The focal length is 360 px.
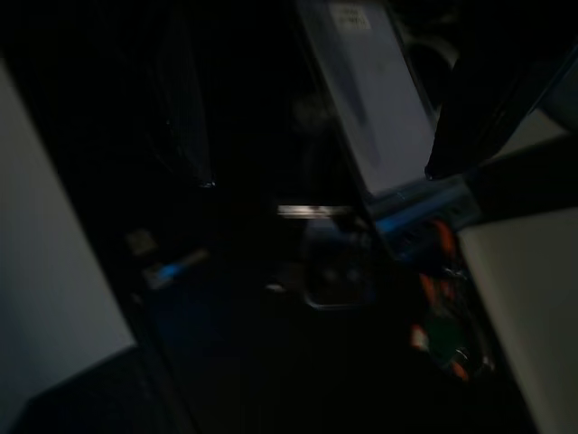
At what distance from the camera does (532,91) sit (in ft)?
0.23

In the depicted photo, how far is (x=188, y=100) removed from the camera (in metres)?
0.08

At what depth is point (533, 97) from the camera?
0.07 m

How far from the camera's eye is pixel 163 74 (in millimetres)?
68

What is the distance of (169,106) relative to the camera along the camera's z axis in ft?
0.24

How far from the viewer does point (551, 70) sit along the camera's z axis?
0.212ft

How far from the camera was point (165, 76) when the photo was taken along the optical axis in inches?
2.71

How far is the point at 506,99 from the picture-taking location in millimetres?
72

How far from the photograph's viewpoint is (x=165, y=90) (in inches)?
2.79
